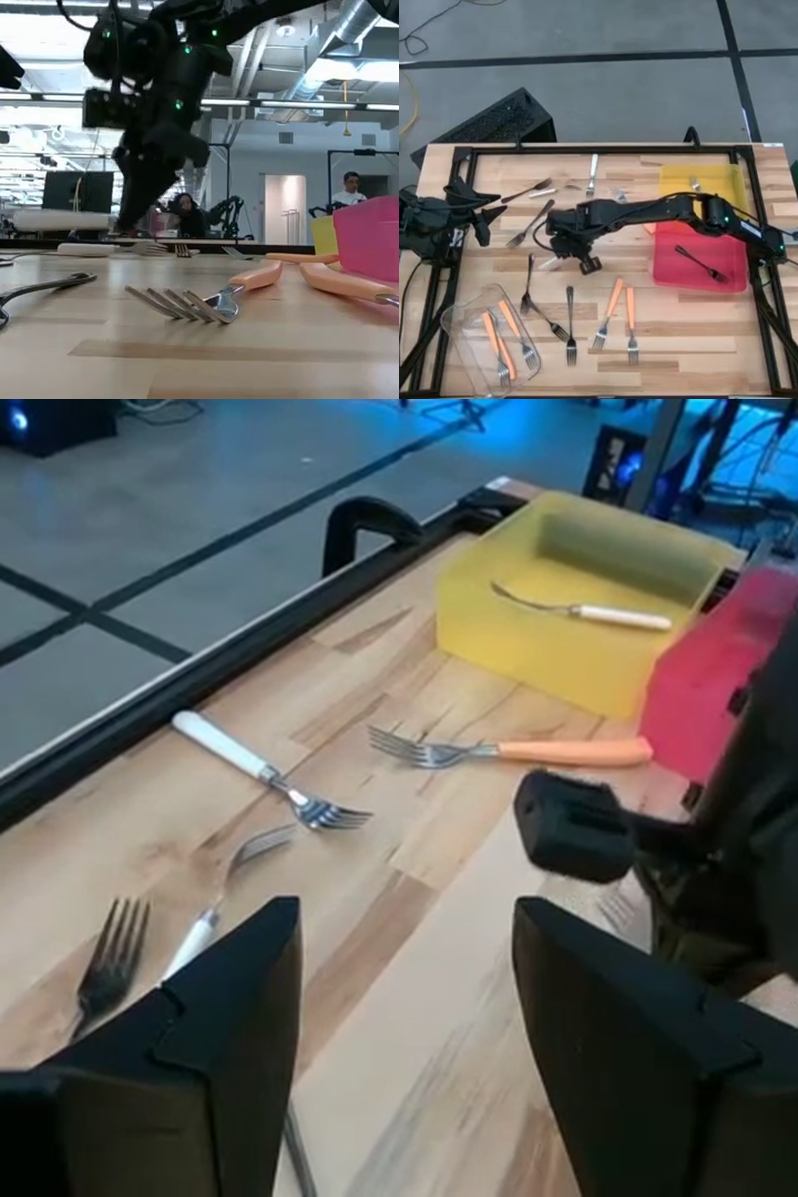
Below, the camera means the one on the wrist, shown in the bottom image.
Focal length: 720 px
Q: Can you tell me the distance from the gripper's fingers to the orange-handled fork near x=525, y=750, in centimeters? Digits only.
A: 40.6
